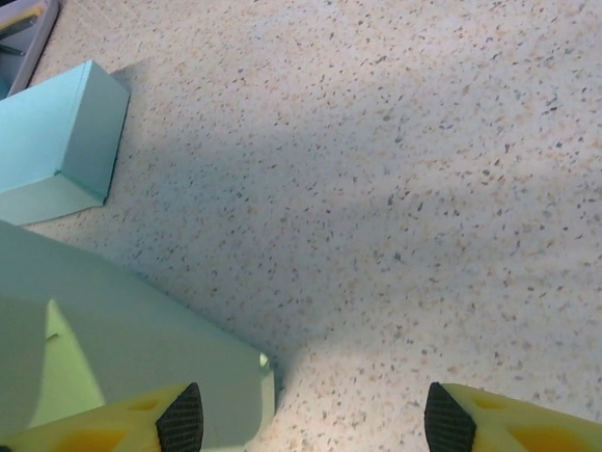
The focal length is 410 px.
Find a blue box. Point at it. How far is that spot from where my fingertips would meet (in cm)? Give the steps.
Where the fingertips would meet: pixel (313, 404), depth ≈ 9.3 cm
Blue box: pixel (47, 140), depth ≈ 29.8 cm
Forward = object depth - fingertip depth = 29.8 - 9.3 = 20.5 cm
Right of the fingertips ≈ -19.5 cm
Down from the fingertips ≈ -11.8 cm
Total distance = sqrt(forward^2 + right^2 + down^2) = sqrt(20.5^2 + (-19.5)^2 + (-11.8)^2) = 30.7 cm
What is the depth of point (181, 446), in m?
0.08
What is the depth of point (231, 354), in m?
0.18
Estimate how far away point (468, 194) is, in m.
0.20
